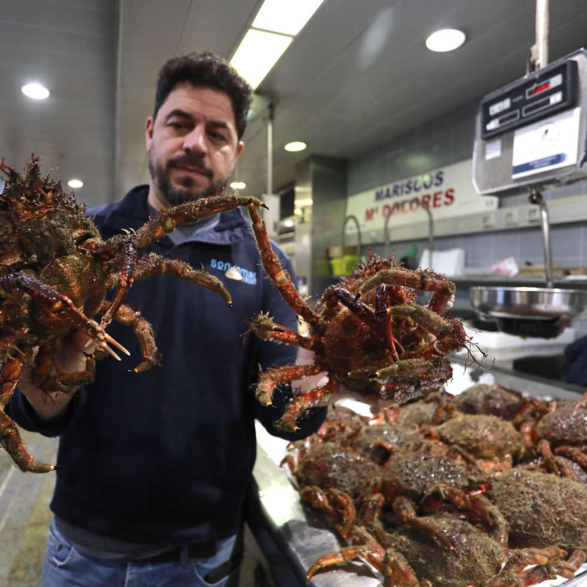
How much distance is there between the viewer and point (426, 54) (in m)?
2.71

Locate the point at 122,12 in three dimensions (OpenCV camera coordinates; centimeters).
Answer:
(-87, -144, 205)

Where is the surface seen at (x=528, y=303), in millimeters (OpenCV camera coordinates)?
(784, 34, 1341)

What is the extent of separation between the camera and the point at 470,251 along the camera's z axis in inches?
149

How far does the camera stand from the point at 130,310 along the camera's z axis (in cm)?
82

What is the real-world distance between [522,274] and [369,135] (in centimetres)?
222

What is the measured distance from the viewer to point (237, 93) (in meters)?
1.29

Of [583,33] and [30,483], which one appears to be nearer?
[583,33]

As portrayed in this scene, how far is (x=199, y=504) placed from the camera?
1.20 m

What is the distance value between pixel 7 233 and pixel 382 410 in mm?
1654

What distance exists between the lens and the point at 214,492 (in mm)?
1225

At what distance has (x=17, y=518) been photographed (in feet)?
8.66

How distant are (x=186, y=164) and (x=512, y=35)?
2.42 metres

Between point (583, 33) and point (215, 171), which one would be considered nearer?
point (215, 171)

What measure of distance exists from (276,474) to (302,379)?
0.63 metres

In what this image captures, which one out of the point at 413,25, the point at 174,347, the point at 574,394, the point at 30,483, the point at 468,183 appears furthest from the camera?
the point at 468,183

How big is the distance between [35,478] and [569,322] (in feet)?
11.8

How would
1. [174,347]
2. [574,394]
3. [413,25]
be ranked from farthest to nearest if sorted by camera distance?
1. [413,25]
2. [574,394]
3. [174,347]

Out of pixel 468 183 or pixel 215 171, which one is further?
pixel 468 183

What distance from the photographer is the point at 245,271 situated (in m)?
1.31

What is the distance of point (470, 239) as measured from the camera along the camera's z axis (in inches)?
149

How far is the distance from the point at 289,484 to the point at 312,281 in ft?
12.0

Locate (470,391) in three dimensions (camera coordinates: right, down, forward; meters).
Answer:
(0.83, 0.46, 1.88)
